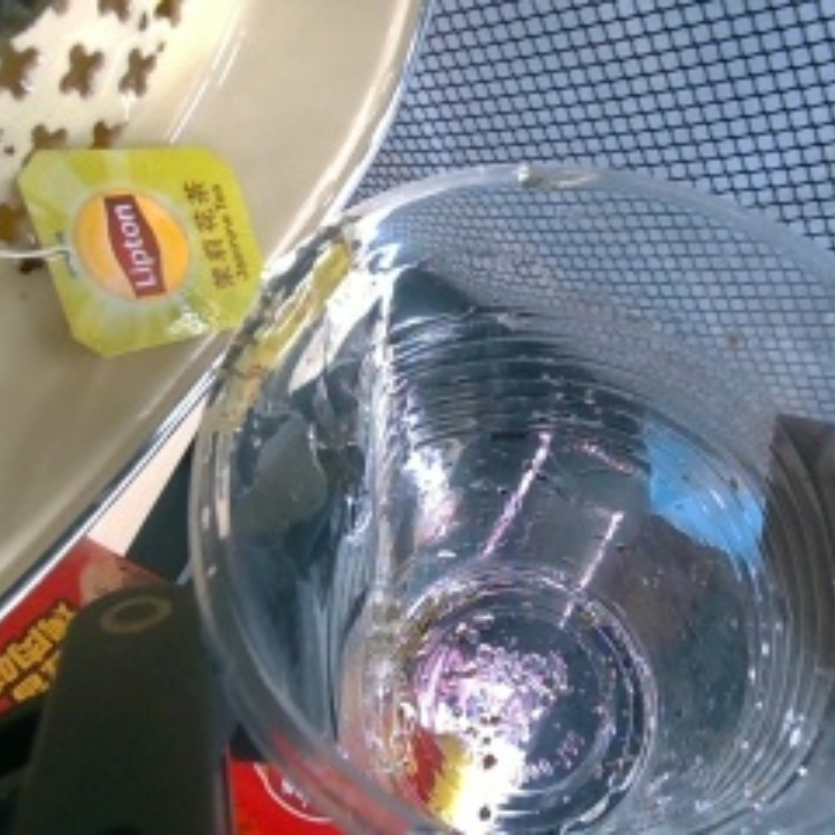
**The yellow tea bag tag at (137, 207) — how wide is it in reality? Report lengths in centimetres. Digits only.**
3.1

**Give me the depth of the yellow tea bag tag at (137, 207). Report lengths in centimetres. Digits only.**
11.2

